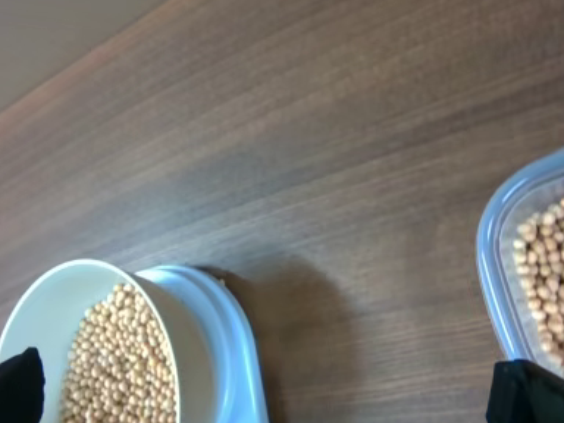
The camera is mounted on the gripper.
Is point (41, 345) nearer the camera than point (194, 19) is? Yes
Estimate the camera's range to point (392, 216). In m, please. 0.311 m
For this image, is the camera closer to point (66, 69) or not, when compared with point (94, 284)? No
Measure point (315, 256) to point (94, 284), straight line. In m, please. 0.154 m
If I'm looking through this camera, how far away is point (353, 69) in m? 0.344 m
